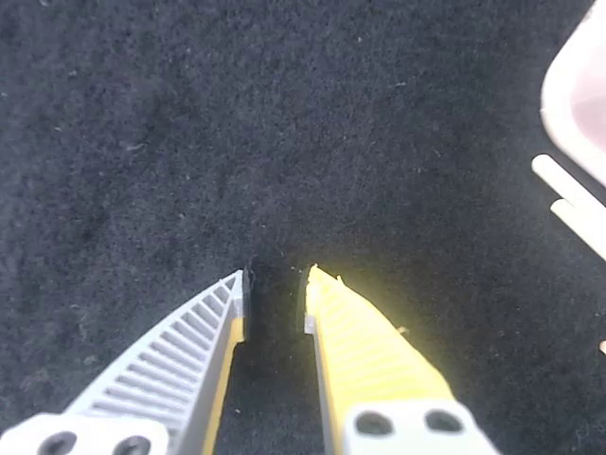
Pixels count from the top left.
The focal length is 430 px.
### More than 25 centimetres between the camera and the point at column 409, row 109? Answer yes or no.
no

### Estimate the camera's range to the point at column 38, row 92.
Maybe 11.5 centimetres.

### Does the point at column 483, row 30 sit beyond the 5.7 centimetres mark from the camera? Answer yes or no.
yes

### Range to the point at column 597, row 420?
Looks like 13.8 centimetres.

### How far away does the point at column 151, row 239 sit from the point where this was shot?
That's 12.0 centimetres.

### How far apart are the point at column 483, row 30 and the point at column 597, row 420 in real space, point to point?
Around 12.8 centimetres.

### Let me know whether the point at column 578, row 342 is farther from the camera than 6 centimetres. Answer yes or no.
yes

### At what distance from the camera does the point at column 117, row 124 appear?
Approximately 11.7 centimetres.

